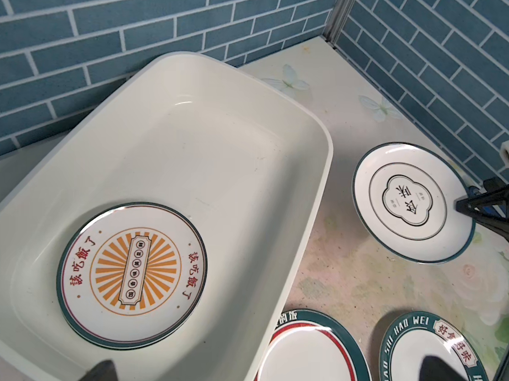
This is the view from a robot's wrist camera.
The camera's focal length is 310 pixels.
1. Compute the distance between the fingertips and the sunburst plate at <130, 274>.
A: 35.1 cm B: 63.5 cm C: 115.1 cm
A
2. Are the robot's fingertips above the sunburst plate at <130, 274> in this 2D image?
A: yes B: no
B
